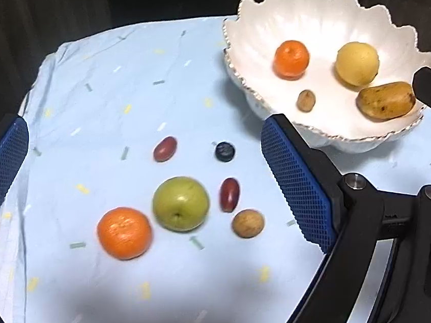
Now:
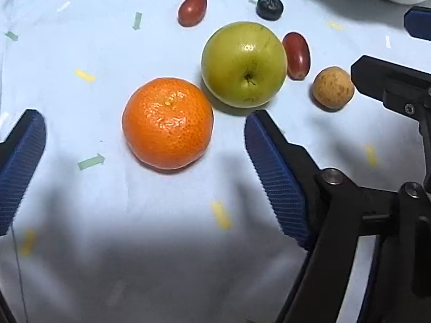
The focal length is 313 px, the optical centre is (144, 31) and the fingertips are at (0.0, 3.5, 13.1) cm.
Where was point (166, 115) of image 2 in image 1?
[119, 232]
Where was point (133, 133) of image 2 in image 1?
[101, 236]
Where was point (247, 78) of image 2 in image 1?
[177, 215]
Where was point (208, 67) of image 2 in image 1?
[154, 204]
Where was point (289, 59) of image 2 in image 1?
[220, 199]
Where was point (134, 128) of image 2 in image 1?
[101, 234]
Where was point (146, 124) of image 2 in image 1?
[107, 234]
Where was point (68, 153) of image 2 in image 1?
[65, 236]
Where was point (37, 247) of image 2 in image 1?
[38, 287]
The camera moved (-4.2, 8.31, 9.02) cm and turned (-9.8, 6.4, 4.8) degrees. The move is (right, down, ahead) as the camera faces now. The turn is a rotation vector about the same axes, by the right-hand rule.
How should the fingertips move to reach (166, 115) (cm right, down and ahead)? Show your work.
In image 1: (119, 232)
Lens distortion: large, but it mostly cancels out here
Without the rotation = (119, 232) rotated by (9.8, -6.4, -4.8) degrees = (101, 168)
Shift in x = 101 − 166 = -65 px
Pixels from centre = 101 − 144 = -43 px
Depth = (focal length × move right − pixels from centre × move ahead) / shift = (313 × (-4.2) − (-43) × 9.02) / (-65) = (-1314.6 − (-387.86)) / (-65) = -926.74 / (-65) = 14.3 cm
Right of the camera = (x − centre x) × depth / focal length = (166 − 144) × 14.3 / 313 = 1.0 cm
Down from the camera = (y − centre y) × depth / focal length = (115 − 31) × 14.3 / 313 = 3.8 cm
Offset = (right, down, depth) − fingertips = (1.0, 3.8, 14.3) − (0.0, 3.5, 13.1) = (1.0, 0.3, 1.2) cm
Between the fingers? maybe
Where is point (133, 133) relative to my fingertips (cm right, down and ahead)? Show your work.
In image 1: (101, 236)
Lens distortion: too large to triangulate
Estimated depth ≈ 13.8 cm
Right of the camera ≈ -0.5 cm
Down from the camera ≈ 4.7 cm
Offset = (right, down, depth) − fingertips = (-0.5, 4.7, 13.8) − (0.0, 3.5, 13.1) = (-0.5, 1.2, 0.7) cm
Between the fingers? maybe
